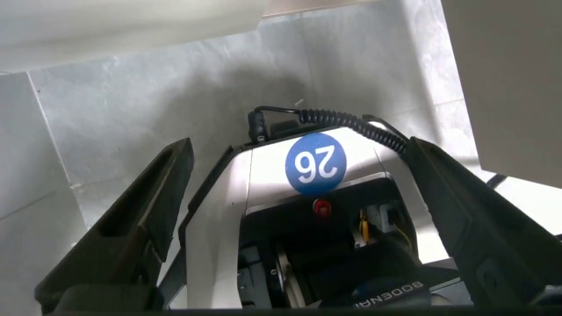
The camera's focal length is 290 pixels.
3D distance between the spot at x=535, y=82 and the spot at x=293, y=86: 16.7 inches
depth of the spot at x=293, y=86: 24.1 inches
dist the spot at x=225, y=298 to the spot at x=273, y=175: 8.4 inches
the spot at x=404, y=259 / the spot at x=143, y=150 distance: 20.2 inches
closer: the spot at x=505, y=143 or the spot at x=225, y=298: the spot at x=225, y=298
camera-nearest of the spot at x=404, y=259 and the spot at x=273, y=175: the spot at x=404, y=259
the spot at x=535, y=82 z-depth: 18.5 inches
